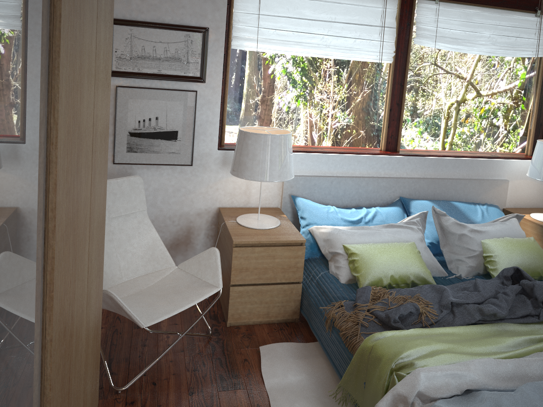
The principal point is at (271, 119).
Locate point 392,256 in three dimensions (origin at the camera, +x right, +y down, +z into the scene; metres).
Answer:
(0.69, 0.78, 2.65)

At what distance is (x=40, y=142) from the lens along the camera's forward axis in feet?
2.19

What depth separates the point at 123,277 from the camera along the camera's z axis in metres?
2.51

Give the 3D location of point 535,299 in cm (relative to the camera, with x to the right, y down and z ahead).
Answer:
(132, 90, 232)

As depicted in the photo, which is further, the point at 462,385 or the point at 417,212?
the point at 417,212

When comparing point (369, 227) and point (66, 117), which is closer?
point (66, 117)

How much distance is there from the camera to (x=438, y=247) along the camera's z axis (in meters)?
3.18

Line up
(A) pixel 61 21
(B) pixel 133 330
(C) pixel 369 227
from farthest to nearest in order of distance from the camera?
(C) pixel 369 227 > (B) pixel 133 330 > (A) pixel 61 21

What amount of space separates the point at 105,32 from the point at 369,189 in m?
2.52

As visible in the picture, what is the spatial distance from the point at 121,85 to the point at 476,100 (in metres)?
2.73

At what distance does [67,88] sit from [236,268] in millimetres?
2027

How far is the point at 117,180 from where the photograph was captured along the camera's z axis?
103 inches

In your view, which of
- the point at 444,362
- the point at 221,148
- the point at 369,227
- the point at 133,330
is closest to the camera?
the point at 444,362

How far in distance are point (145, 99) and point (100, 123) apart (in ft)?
5.48

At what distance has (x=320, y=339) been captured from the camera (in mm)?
2449

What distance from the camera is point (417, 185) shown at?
350cm

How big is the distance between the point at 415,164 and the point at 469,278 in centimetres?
94

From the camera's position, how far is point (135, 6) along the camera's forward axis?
289 cm

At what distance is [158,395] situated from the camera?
207cm

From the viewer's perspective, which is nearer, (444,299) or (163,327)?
(444,299)

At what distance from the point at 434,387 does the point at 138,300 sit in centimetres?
141

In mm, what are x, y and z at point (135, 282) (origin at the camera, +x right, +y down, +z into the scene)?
(-738, 885, 2510)
